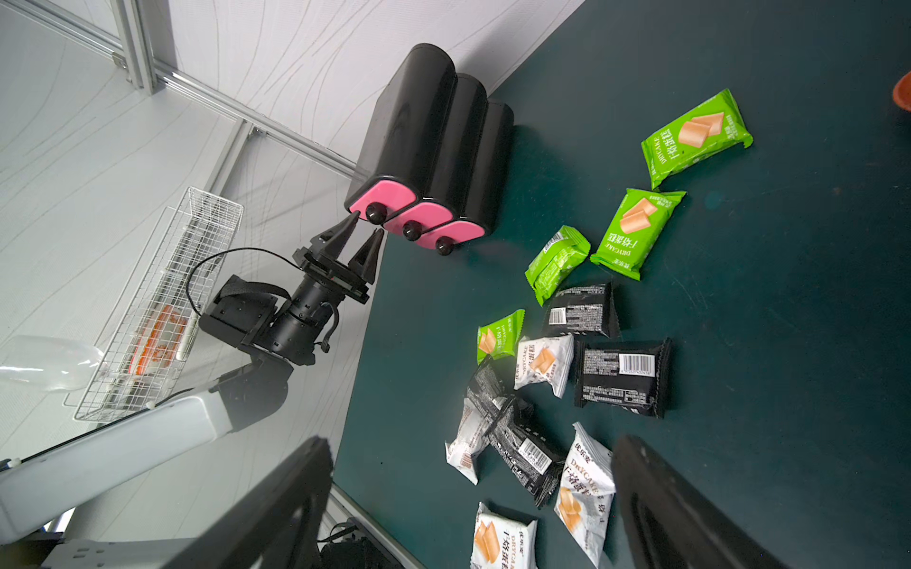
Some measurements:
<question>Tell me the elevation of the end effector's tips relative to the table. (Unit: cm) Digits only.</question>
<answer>20.7</answer>
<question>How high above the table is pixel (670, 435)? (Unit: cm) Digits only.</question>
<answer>0.0</answer>
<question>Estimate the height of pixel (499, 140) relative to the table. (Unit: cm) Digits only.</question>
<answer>2.7</answer>
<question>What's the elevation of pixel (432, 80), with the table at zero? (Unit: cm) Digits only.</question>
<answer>15.2</answer>
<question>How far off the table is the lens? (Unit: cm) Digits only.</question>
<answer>27.5</answer>
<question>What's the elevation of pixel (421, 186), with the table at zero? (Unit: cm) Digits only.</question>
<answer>12.1</answer>
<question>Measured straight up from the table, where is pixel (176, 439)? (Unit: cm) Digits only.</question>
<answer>27.9</answer>
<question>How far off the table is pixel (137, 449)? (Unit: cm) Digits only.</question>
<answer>30.7</answer>
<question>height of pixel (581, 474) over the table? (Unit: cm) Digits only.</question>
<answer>1.6</answer>
